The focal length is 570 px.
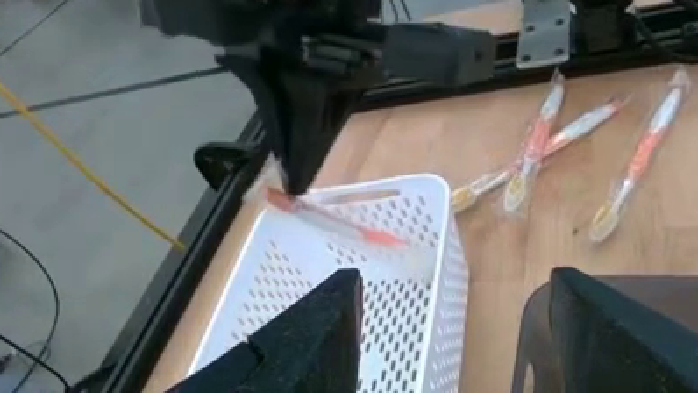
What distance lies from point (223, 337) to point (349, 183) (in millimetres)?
217

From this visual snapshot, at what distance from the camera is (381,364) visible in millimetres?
387

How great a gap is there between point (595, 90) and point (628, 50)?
0.048m

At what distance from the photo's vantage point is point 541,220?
1.371 ft

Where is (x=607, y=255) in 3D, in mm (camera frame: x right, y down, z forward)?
(176, 40, 373)

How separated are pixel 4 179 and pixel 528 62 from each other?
128.09 inches

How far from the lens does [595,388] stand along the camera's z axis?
0.083 meters

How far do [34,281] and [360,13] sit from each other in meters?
2.410

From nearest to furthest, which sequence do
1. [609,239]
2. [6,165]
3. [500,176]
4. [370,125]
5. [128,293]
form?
[609,239] → [500,176] → [370,125] → [128,293] → [6,165]

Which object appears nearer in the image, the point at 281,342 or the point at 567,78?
the point at 281,342

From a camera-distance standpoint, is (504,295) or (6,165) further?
(6,165)

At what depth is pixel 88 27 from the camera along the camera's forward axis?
452.5 cm

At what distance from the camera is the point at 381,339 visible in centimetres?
40.0

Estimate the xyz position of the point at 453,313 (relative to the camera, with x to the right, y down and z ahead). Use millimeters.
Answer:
(65, 72, 347)

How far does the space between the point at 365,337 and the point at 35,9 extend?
6086 mm

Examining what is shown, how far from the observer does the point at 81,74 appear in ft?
12.386

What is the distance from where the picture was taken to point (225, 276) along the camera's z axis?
524 mm

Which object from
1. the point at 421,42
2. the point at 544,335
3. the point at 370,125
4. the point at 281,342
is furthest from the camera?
the point at 370,125

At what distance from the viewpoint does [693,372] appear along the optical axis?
6.2 centimetres

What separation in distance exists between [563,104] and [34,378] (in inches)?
78.17

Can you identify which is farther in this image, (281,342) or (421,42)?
(421,42)

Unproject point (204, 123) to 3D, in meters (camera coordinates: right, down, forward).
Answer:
(-0.647, -0.330, 2.635)

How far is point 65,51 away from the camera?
4292 millimetres
